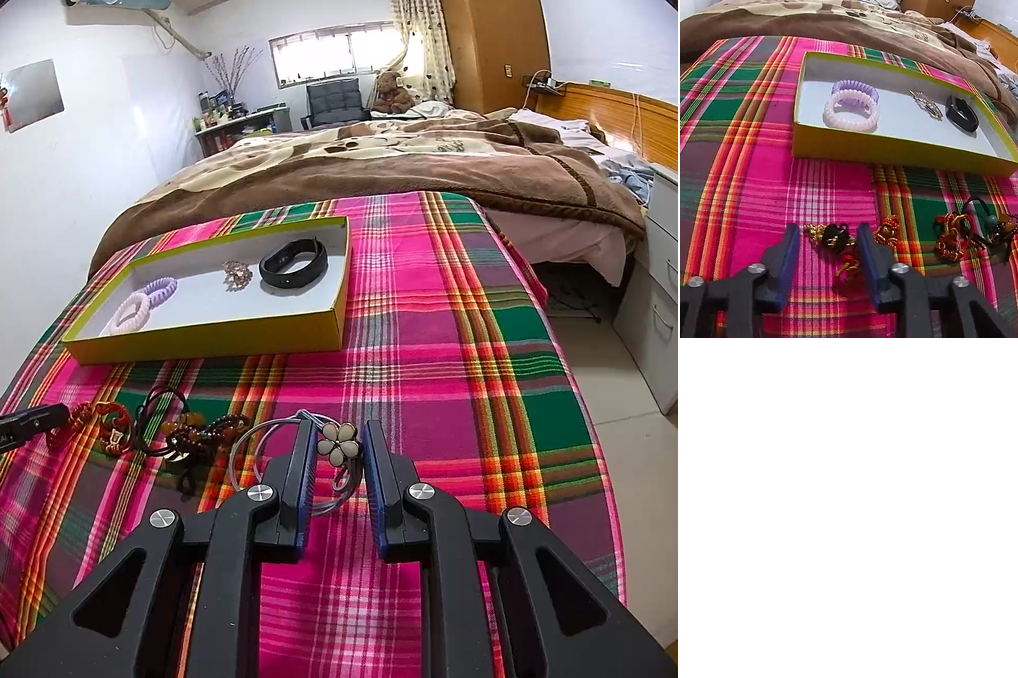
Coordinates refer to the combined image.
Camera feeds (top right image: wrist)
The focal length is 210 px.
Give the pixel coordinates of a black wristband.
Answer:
[961, 112]

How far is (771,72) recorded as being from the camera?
23.4cm

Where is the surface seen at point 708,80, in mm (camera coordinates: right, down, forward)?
(-172, -113, 199)

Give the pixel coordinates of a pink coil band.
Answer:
(851, 112)

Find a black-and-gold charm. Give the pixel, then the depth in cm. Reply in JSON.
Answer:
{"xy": [835, 237], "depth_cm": 12.1}

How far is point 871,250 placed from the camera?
0.092 m

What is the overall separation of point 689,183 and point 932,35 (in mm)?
1389

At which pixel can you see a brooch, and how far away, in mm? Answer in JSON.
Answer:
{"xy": [926, 103], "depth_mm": 261}

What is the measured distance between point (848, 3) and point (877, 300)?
1.518m

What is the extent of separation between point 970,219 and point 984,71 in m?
1.079

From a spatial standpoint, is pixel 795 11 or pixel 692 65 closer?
pixel 692 65

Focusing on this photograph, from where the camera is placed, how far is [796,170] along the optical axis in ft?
0.498

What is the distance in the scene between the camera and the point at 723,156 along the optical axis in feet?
0.467

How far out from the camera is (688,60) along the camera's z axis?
18.68 inches

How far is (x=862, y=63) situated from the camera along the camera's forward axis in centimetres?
24.6

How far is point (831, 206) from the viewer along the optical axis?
0.463ft

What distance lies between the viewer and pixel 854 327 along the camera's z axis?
9.5cm

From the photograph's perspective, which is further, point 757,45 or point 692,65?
point 757,45

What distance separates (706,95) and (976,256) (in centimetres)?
31.7

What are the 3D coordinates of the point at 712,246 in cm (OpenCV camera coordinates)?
(-8.4, 4.8, 10.1)

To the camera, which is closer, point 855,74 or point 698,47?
point 855,74

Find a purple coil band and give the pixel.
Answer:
(858, 87)

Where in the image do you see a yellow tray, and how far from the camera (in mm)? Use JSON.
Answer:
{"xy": [899, 149], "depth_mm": 160}
